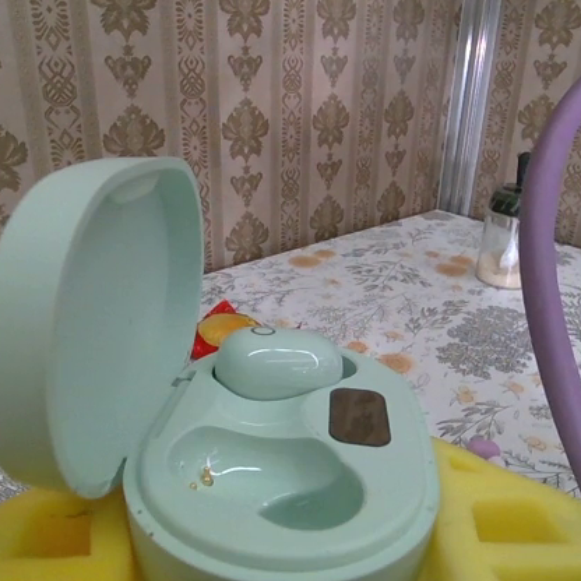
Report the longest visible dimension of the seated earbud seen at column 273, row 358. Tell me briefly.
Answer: Looks like 21 mm.
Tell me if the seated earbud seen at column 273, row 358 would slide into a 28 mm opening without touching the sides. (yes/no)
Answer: yes
